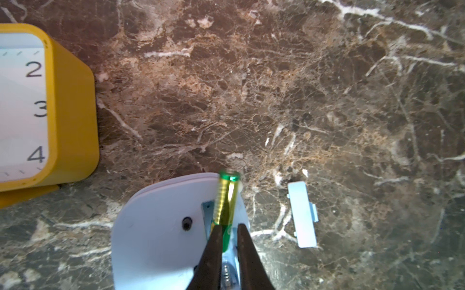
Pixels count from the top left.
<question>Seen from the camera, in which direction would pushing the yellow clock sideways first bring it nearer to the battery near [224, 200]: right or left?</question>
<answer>right</answer>
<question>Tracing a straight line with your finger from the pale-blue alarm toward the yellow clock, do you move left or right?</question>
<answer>left</answer>
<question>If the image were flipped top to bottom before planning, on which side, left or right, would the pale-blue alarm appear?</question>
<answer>left</answer>
